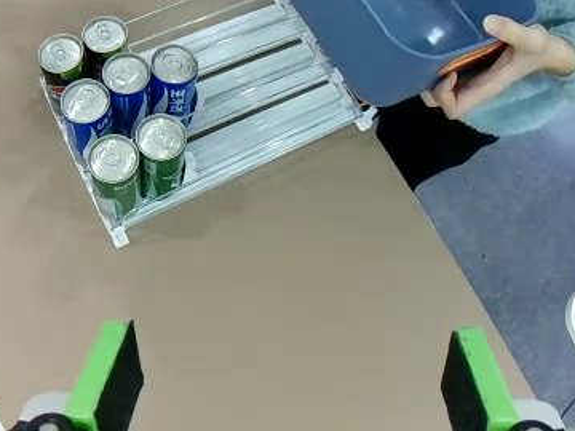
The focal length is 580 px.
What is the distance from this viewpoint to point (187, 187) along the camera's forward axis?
2.276ft

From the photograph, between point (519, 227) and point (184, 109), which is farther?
point (519, 227)

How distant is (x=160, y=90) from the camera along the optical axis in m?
0.602

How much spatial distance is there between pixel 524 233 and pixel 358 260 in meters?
1.326

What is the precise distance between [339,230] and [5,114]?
45.8 cm

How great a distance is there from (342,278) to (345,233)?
0.058 metres

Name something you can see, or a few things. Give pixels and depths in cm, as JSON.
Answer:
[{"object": "dispenser lanes", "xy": [269, 75], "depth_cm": 76.8}]

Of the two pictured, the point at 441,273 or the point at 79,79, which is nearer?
the point at 79,79

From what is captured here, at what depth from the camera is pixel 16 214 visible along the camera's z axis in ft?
2.114

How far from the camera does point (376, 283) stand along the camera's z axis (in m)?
0.711

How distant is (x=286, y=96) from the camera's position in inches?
30.10

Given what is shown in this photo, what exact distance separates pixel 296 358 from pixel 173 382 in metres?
0.145

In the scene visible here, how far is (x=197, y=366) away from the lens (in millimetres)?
638

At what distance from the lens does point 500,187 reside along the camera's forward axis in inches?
73.43

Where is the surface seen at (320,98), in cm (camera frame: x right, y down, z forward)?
(4.5, -16.0, 77.2)

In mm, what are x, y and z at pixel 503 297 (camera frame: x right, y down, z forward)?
(693, 270, 1750)

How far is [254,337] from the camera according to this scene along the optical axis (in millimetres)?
661

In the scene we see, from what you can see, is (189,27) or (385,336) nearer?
(385,336)
